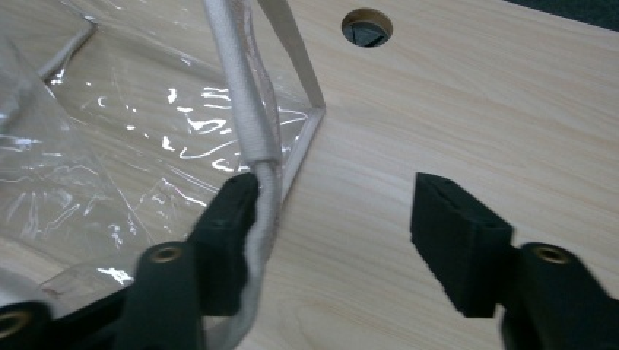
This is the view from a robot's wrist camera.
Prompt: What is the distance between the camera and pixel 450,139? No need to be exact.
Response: ~26 cm

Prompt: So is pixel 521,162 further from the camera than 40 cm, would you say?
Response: nope

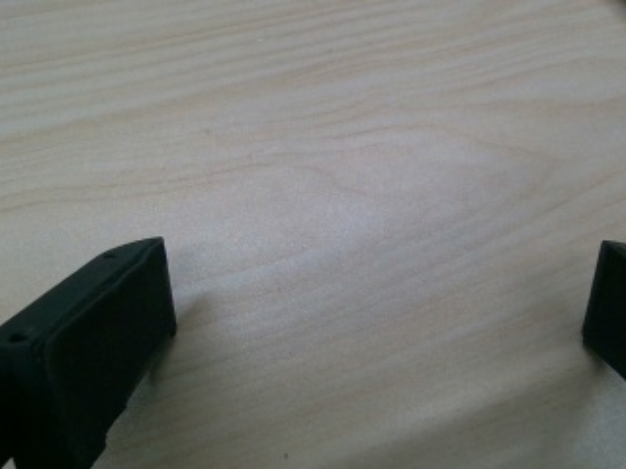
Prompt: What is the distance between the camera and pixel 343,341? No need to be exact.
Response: ~10 cm

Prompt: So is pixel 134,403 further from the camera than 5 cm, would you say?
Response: yep

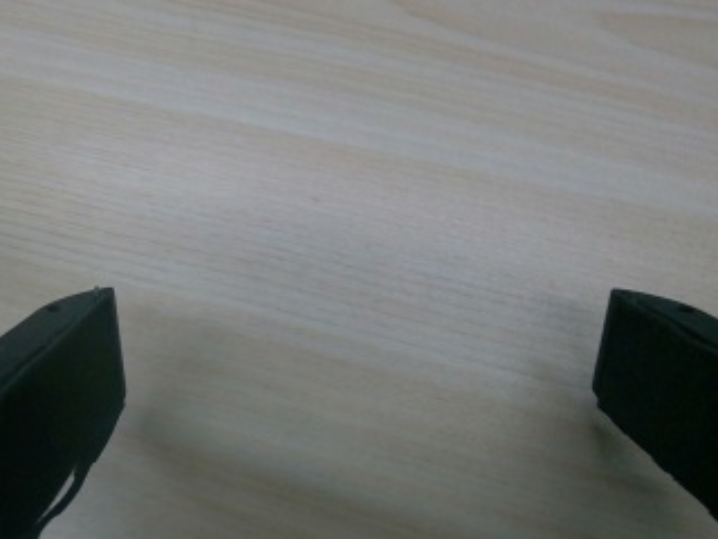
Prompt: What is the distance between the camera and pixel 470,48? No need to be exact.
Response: ~15 cm

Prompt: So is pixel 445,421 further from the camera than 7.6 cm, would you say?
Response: yep

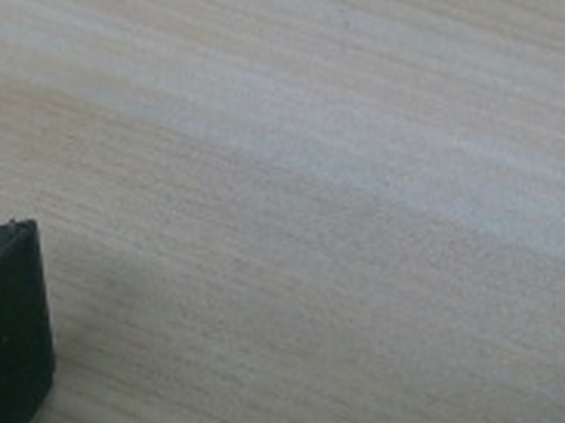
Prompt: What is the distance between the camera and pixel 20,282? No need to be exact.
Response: ~8 cm

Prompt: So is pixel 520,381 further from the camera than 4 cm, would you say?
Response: yep

